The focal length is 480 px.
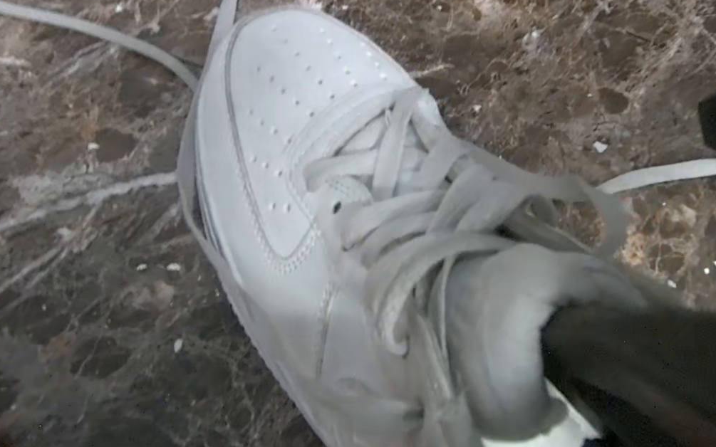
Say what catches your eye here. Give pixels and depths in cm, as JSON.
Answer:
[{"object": "tongue", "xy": [504, 338], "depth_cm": 8.8}]

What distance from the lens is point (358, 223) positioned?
14.2cm

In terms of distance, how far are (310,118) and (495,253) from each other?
3.53 inches

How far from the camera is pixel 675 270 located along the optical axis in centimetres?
21.5

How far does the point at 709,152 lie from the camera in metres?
0.23

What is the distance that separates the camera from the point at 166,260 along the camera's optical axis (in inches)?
8.44

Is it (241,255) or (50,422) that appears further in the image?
(50,422)

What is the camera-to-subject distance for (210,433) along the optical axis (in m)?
0.20

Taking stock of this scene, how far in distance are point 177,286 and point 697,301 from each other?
0.23 metres

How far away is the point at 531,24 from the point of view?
0.26m

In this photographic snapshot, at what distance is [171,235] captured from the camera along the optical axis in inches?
8.56

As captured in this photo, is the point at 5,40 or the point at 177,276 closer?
the point at 177,276

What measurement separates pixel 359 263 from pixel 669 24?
0.840 ft

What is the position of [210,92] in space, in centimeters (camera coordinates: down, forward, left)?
(-4.5, 18.3, 5.2)

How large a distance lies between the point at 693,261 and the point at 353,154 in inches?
7.15

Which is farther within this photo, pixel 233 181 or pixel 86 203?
pixel 86 203

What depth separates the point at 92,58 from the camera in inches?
9.56

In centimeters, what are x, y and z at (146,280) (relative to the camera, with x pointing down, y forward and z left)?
(2.0, 21.2, 8.3)
